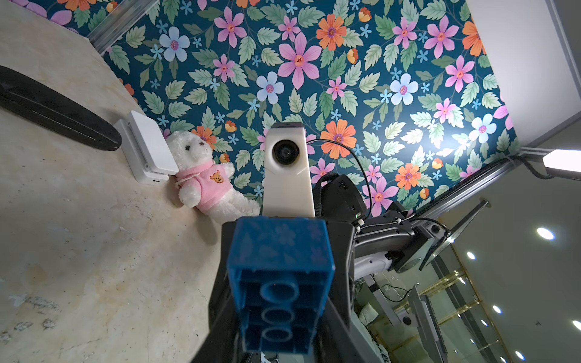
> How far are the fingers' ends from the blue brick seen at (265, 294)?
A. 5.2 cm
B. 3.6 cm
B
